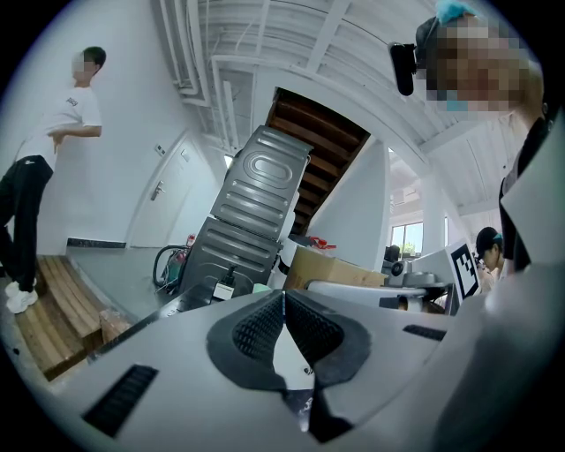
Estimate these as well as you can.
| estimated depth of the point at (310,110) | 127.2cm |
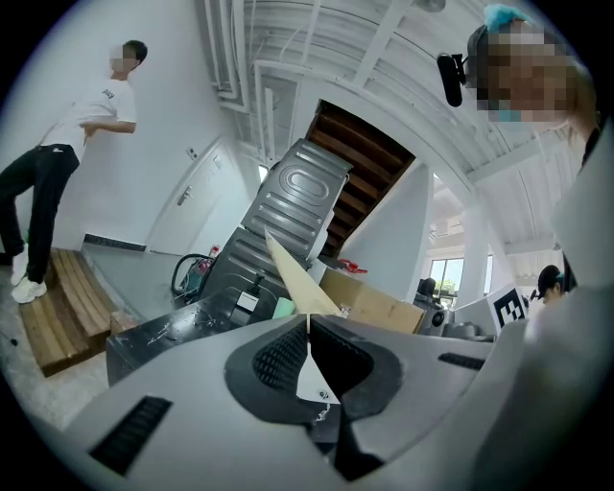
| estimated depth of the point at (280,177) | 90.1cm |
